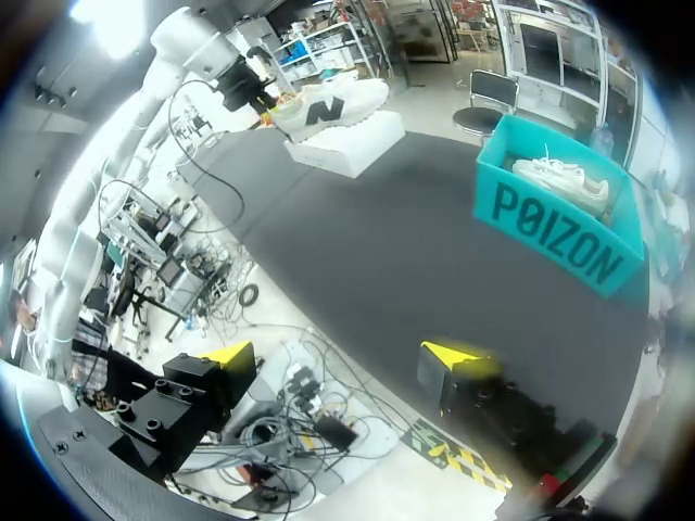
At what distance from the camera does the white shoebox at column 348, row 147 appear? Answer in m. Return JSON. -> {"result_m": 0.611}
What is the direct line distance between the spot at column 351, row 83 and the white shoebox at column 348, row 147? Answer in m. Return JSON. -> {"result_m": 0.219}
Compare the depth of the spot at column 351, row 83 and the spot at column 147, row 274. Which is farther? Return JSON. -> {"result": "spot at column 147, row 274"}
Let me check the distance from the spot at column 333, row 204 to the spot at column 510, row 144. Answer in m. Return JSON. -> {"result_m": 0.566}
